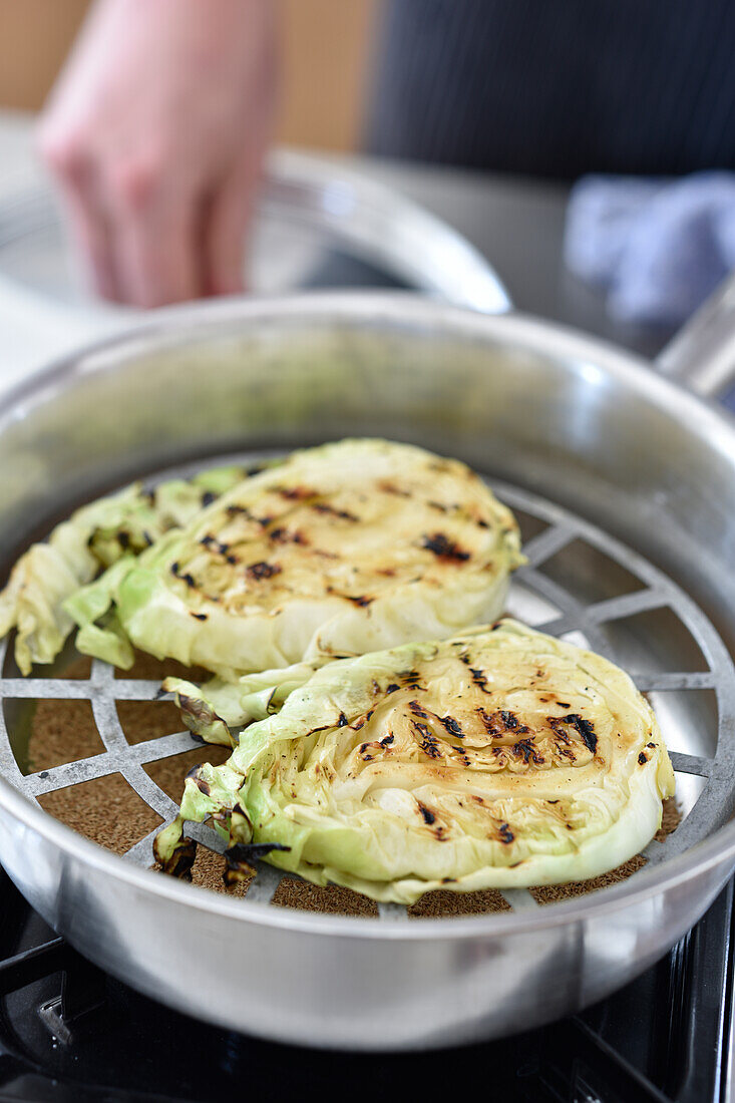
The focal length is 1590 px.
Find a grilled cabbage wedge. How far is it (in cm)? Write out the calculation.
Location: (442, 770)
Edges: (182, 801), (664, 743)
Span in pixels = √((664 - 182)² + (801 - 743)²) = 485 px
True span ≈ 16.0 cm
Depth = focal length × true span / span in pixels = 1590 × 16.0 / 485 = 52.5 cm
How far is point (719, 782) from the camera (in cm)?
56.1
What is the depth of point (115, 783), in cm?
56.8
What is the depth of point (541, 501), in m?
0.726
